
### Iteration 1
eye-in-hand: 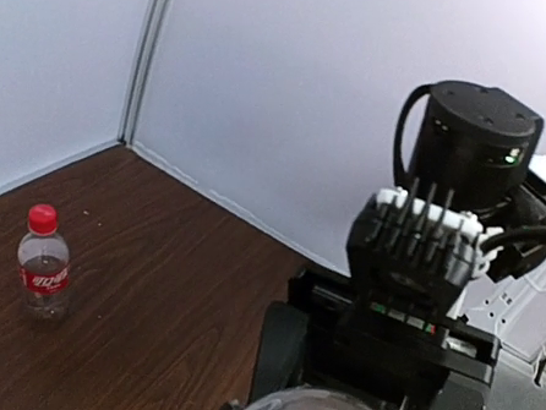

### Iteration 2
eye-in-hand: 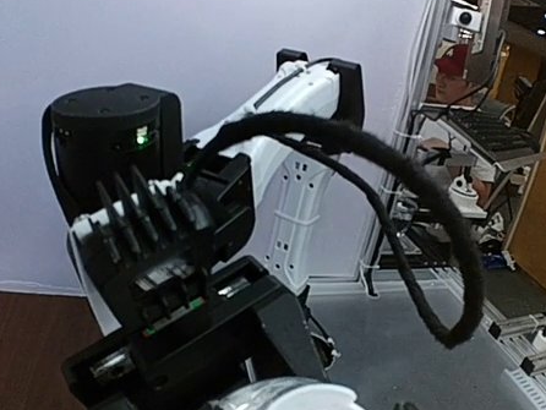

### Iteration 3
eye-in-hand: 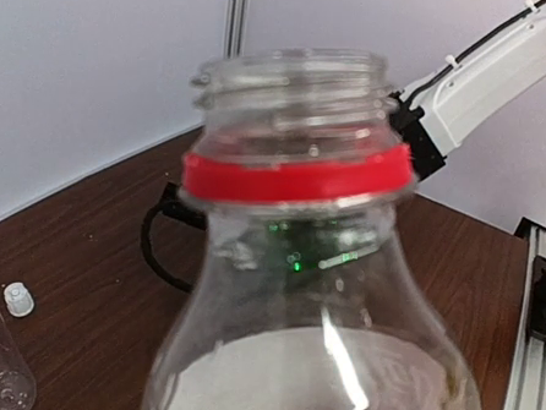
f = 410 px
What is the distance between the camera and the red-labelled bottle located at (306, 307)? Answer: ~6.2 centimetres.
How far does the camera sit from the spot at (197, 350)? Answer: ~6.6 centimetres.
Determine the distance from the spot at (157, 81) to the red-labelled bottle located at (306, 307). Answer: ~77.8 centimetres.
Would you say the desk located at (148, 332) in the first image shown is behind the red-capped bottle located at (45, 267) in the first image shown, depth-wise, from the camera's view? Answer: Yes.
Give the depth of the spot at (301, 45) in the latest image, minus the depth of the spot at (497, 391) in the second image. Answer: 23.7 centimetres.
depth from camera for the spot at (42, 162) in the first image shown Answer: ~69.2 centimetres.
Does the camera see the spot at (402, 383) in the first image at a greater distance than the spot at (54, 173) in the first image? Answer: No.
